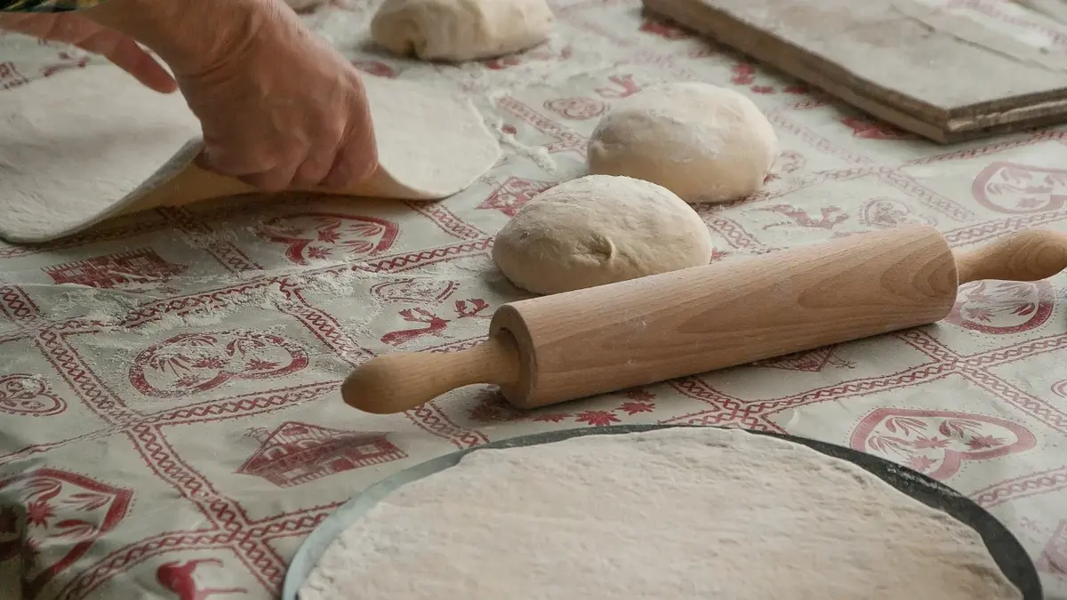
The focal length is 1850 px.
How big is the ball of dough seen at <599, 235> along its longest side? Give it in meters. Format: JSON Answer: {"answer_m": 0.119}
Okay, and how long is the rolling pin handle seen at <428, 375>? Give it in meters. Format: JSON Answer: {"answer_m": 0.086}
How far do you reckon the ball of dough seen at <599, 235> is from the rolling pin handle seen at <428, 375>? Give it in meters. Format: JSON Answer: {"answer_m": 0.177}
Camera-to-ball of dough seen at <599, 235> range? Give it in meters. Format: JSON Answer: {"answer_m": 1.020}
